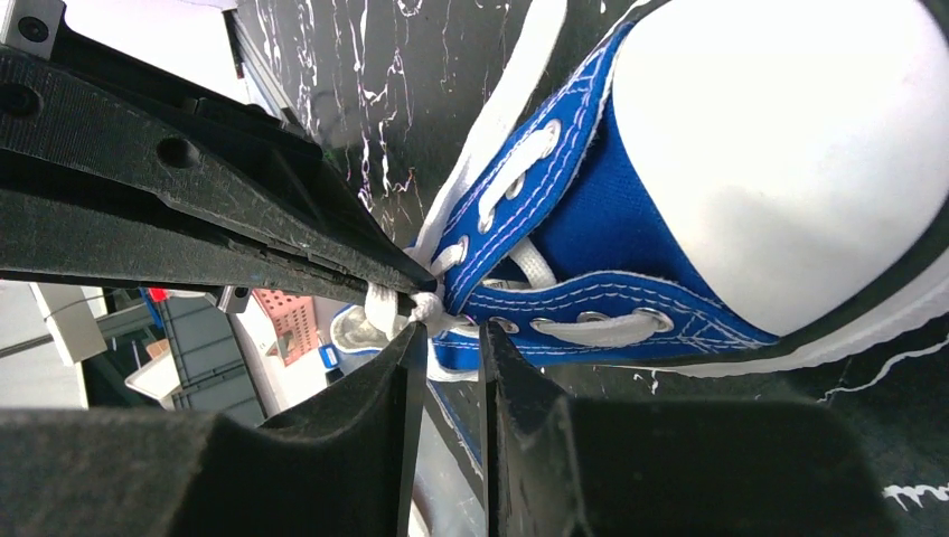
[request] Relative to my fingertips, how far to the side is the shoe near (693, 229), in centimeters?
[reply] 5.0 centimeters to the right
